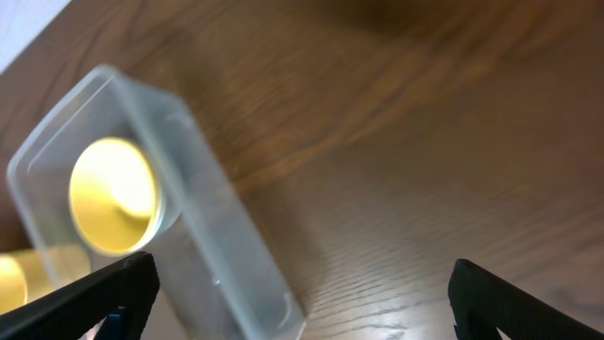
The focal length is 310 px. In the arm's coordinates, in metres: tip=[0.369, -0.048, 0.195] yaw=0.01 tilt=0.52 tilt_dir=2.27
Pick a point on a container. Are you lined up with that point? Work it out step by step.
Container: at (225, 298)
Where the gripper would land: (374, 199)
Offset right in the picture ≈ -0.165 m
Offset up in the picture ≈ -0.125 m
Picture right, in the arm's axes = (cos(yaw), sin(yaw)) = (cos(0.01), sin(0.01)) = (1.000, 0.010)
Picture up, in the arm's axes = (-sin(yaw), cos(yaw)) = (-0.010, 1.000)
Move = offset right × picture right + offset up × picture up = -0.165 × (1.000, 0.010) + (-0.125) × (-0.010, 1.000) = (-0.164, -0.127) m
Goal = tip + move = (0.369, -0.048) + (-0.164, -0.127) = (0.205, -0.175) m
Distance to move = √((-0.164)² + (-0.127)²) = 0.207 m
Lined up (within 0.02 m)? 0.207 ≥ 0.02, so no
